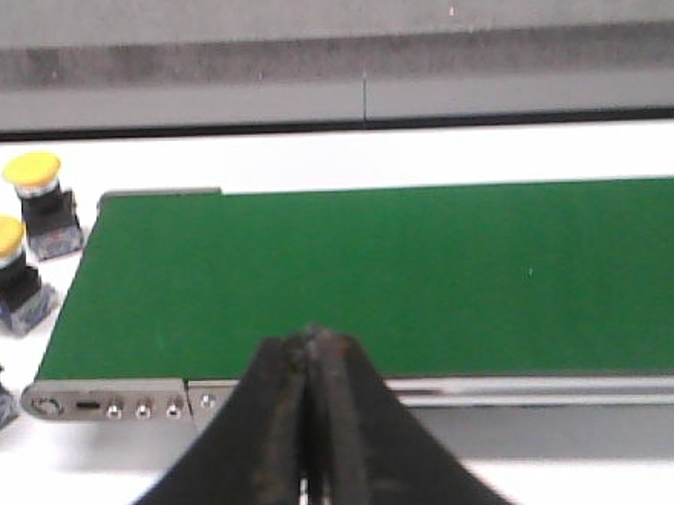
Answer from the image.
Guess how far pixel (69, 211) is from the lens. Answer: ~20.1 inches
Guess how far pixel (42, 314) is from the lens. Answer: ~18.9 inches
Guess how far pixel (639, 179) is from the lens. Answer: ~18.2 inches
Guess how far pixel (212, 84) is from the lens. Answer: ~23.8 inches
